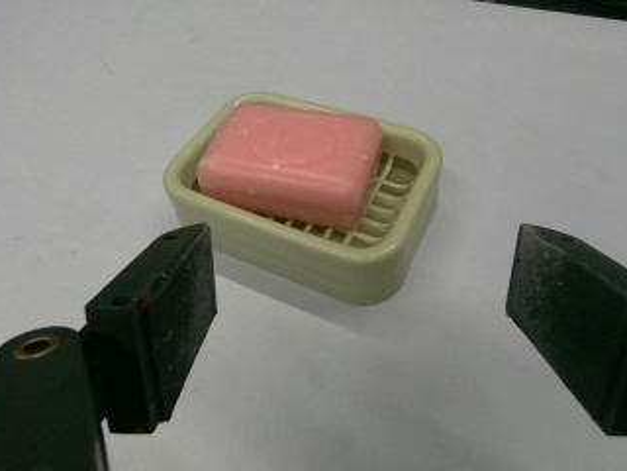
[INFO] the soap dish at pixel 304,248 range from camera: 17.7 cm
[INFO] 3D dist the spot at pixel 471,210 to the soap dish at pixel 304,248: 9.5 cm
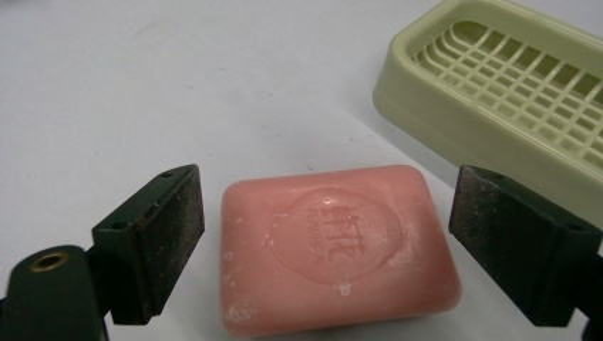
[INFO] the dish at pixel 514,93 range from camera: 14.9 cm
[INFO] 3D dist the dish at pixel 514,93 to the soap at pixel 334,246: 12.2 cm
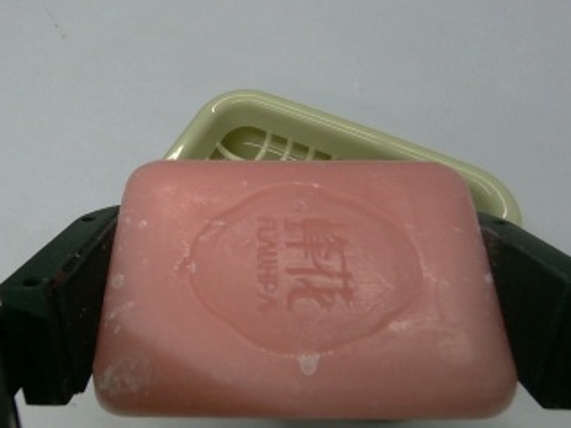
[INFO] the spot at pixel 348,36 range from camera: 21.6 cm
[INFO] 3D dist the pink soap bar at pixel 306,291 to the pale green soap dish at pixel 377,134: 9.3 cm
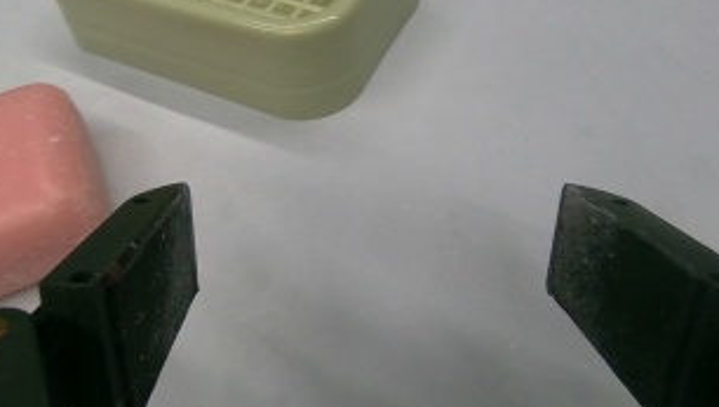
[INFO] the spot at pixel 266,299 range from camera: 13.2 cm
[INFO] 3D dist the spot at pixel 280,175 to the spot at pixel 461,356: 7.2 cm
